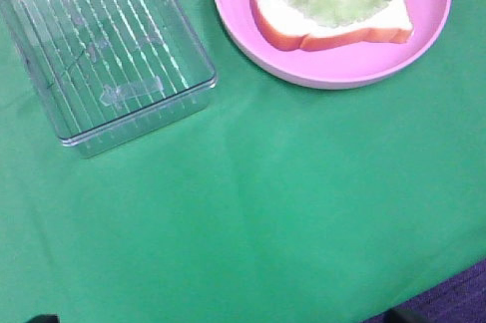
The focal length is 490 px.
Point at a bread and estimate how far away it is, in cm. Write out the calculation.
Position in the image: (285, 27)
Endpoints: (256, 25), (412, 25)
Apparent size = 412 - 256 = 156 px
Real size ≈ 13.4 cm
Depth = focal length · real size / apparent size = 490 · 13.4 / 156 = 42.1 cm
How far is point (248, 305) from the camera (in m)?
0.387
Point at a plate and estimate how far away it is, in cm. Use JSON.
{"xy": [360, 64], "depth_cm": 43.8}
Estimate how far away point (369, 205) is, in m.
0.412
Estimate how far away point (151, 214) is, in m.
0.403
